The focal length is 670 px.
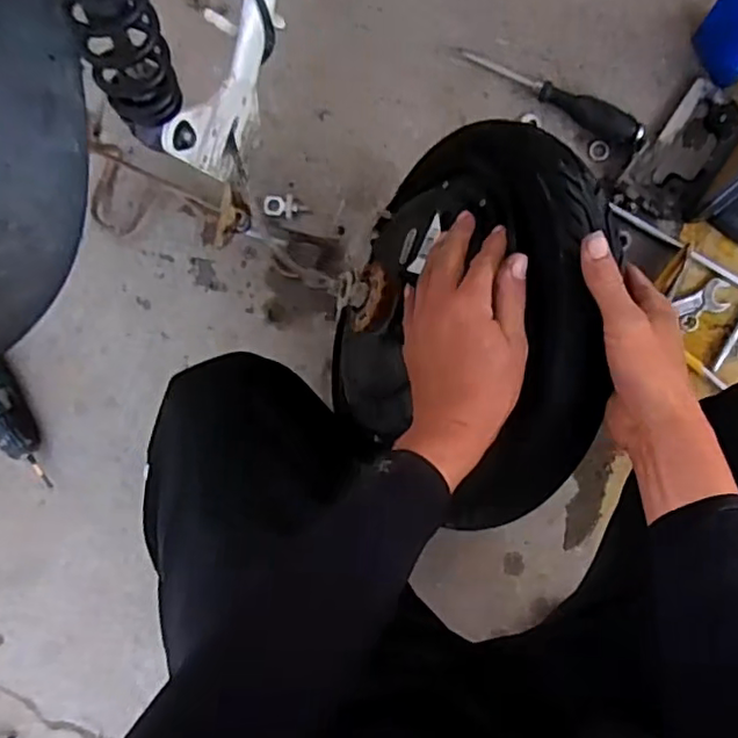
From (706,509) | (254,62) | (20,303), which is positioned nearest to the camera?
(706,509)

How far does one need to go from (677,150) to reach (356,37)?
0.355m

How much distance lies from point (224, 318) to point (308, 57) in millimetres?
289

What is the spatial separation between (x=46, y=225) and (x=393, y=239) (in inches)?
9.93

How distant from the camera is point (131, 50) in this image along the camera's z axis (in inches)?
16.22

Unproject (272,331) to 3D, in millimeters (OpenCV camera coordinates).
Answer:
(-99, -37, 774)

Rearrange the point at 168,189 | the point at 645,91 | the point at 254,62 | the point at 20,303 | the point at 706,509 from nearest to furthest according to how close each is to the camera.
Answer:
the point at 706,509, the point at 20,303, the point at 254,62, the point at 645,91, the point at 168,189

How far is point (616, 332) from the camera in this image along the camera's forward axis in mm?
400

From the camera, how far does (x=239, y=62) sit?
1.690 ft

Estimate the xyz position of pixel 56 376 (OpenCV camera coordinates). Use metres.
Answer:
(-0.336, 0.015, 0.809)

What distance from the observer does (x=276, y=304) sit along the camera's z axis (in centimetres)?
77.2

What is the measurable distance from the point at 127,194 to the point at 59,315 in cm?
15.0

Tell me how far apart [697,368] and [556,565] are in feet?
0.887

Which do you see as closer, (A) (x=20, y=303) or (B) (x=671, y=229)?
(A) (x=20, y=303)

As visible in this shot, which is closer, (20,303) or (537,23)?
(20,303)

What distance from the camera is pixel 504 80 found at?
2.376 feet

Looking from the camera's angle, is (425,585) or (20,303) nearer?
(20,303)

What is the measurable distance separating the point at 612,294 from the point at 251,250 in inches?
18.23

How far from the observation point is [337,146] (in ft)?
2.494

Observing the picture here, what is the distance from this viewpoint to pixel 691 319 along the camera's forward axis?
0.688 metres

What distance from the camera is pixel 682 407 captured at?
38.0 centimetres

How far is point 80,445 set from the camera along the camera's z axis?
81.7 centimetres

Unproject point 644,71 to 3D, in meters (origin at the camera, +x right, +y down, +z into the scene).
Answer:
(0.291, -0.307, 0.692)
